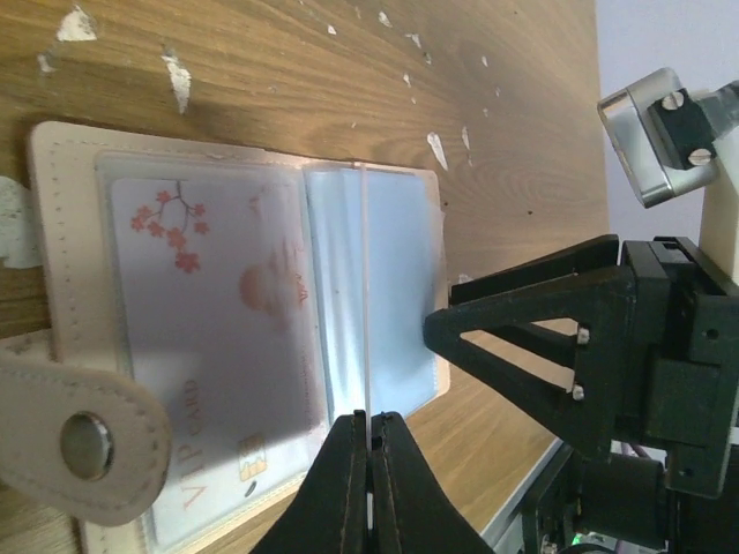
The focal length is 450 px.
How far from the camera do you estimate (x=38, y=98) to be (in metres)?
0.094

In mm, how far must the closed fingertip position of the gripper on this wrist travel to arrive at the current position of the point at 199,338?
49

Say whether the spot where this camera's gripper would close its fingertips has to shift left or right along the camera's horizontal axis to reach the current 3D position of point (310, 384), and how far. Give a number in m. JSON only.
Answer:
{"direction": "left", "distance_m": 0.018}

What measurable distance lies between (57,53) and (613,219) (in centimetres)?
61.5

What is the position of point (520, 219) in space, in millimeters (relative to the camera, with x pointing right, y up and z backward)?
(104, 43, -310)

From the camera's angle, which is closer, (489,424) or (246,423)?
(246,423)

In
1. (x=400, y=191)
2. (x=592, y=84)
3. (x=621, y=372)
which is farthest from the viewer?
(x=592, y=84)

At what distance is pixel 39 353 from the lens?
93mm

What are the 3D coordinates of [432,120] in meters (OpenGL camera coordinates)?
(0.032, 0.079, -0.222)

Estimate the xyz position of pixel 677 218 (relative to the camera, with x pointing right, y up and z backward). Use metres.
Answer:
(0.373, 0.076, -0.541)

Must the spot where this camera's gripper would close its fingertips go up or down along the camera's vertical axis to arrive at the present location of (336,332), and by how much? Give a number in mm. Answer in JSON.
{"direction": "up", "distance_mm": 18}

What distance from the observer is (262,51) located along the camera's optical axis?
5.54 inches

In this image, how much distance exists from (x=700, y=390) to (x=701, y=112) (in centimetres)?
8.3

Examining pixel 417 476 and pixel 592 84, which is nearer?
pixel 417 476

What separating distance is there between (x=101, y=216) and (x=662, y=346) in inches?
6.23

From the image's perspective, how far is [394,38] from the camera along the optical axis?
19.8 cm

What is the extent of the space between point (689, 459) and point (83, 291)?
0.563ft

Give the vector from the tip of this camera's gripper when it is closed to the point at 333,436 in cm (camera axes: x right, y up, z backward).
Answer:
(-0.7, 0.6, 1.4)

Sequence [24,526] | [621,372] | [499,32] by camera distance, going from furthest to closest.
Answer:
[499,32]
[621,372]
[24,526]

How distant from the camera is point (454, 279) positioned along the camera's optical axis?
0.768 ft

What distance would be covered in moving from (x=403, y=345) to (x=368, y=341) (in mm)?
27

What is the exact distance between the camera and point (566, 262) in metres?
0.202

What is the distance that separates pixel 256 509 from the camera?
13.2 cm

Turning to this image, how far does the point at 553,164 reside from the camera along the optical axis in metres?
0.377

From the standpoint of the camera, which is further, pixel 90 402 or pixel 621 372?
pixel 621 372

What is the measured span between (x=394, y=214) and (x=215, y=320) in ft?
0.283

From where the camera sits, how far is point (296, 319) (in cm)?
12.9
